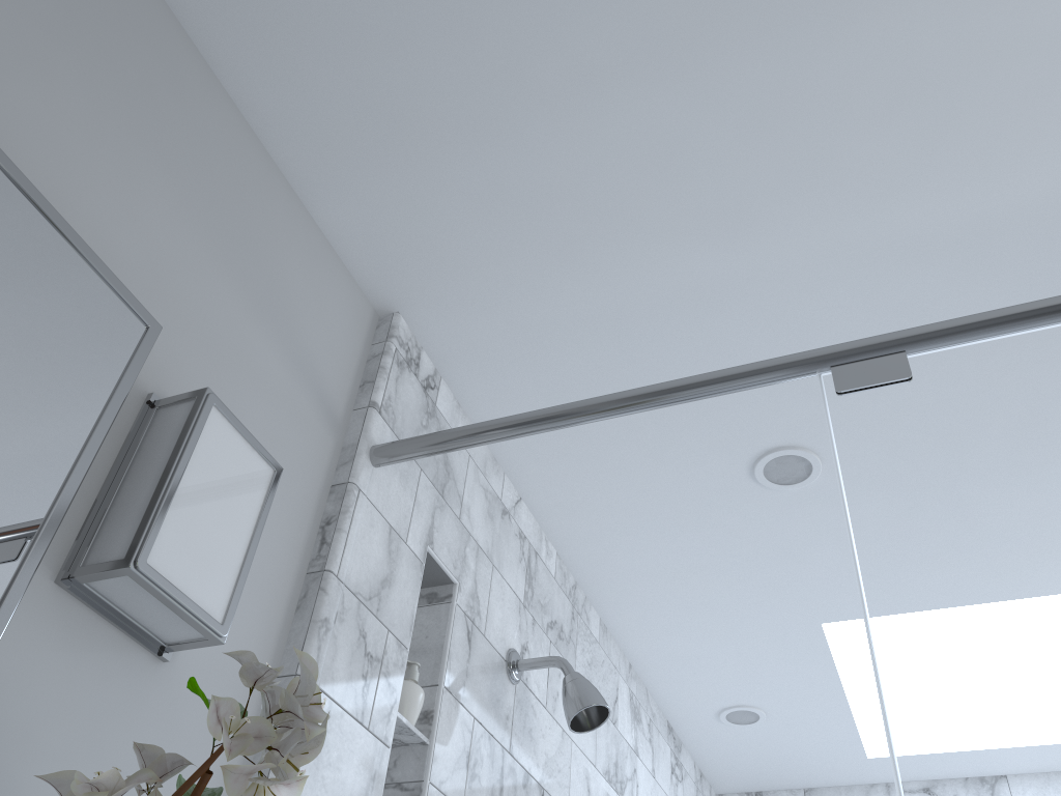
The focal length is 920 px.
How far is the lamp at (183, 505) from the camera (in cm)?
107.0
